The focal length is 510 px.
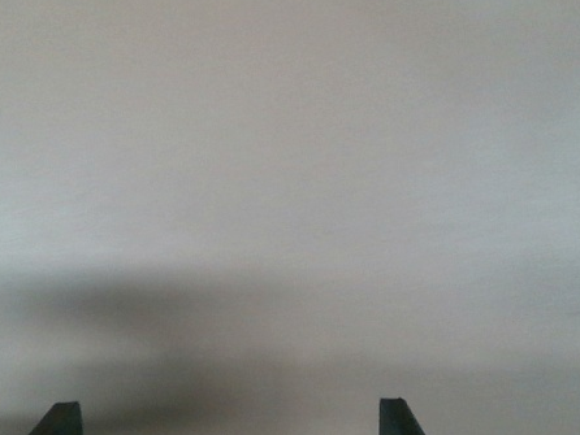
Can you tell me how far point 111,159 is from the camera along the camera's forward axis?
0.304 meters

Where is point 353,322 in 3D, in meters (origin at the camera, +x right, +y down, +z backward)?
(0.035, 0.060, -0.286)

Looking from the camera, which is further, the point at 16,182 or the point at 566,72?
the point at 16,182

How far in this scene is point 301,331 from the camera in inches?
11.35

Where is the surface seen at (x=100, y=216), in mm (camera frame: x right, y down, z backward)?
(-116, -1, -302)

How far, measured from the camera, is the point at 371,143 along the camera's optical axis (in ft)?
0.960

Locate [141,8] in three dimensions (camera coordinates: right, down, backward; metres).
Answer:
(-0.093, -0.130, -0.309)

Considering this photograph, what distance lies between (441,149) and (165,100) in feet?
0.542

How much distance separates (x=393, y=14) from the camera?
0.972ft

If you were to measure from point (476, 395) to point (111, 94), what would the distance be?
0.908 feet

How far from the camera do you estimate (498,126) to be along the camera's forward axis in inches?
11.32

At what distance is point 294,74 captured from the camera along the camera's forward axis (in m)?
0.299

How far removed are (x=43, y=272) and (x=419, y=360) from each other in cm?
23.0

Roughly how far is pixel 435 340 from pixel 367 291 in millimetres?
46

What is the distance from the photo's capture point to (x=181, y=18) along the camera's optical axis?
0.306 meters

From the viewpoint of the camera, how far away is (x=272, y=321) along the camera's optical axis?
0.290 m

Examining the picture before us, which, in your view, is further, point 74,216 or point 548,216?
point 74,216

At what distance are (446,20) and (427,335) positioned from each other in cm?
18.0

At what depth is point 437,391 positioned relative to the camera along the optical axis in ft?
0.920

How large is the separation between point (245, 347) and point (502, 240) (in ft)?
0.514
